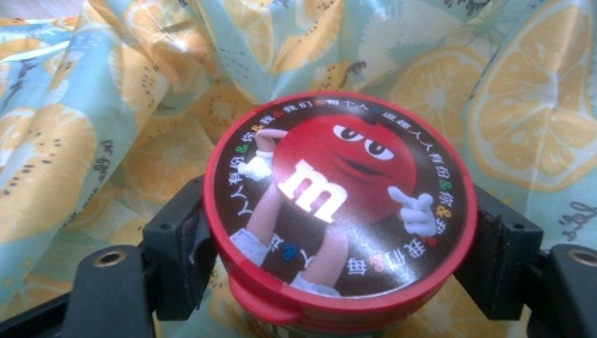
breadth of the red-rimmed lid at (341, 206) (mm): 64
